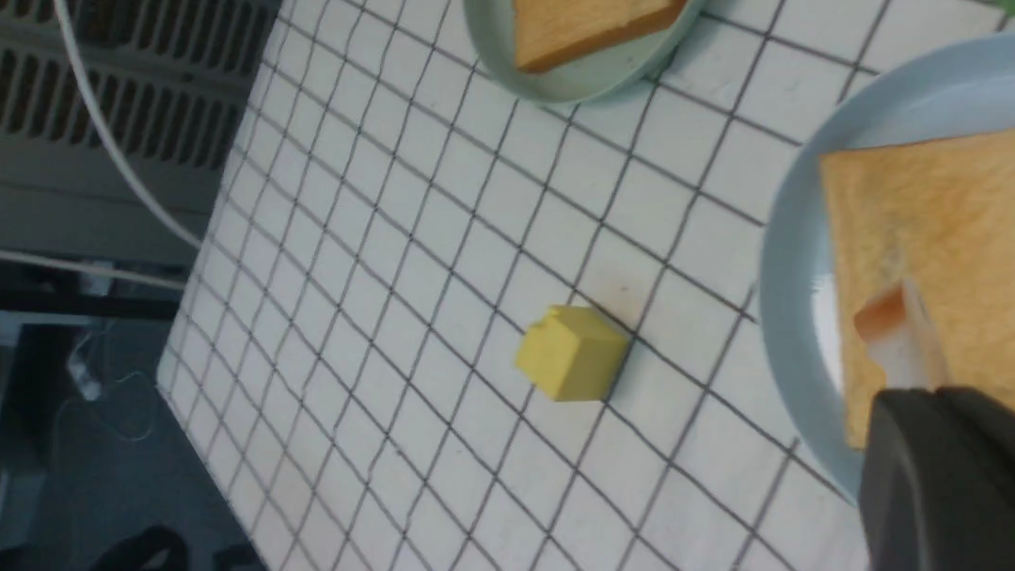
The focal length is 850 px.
[request] The yellow cube — how wide is it in reality?
A: 5.0 cm
B: 2.5 cm
[reply] A
[request] what depth is the yellow cube at
A: 81.3 cm
B: 40.5 cm
[reply] B
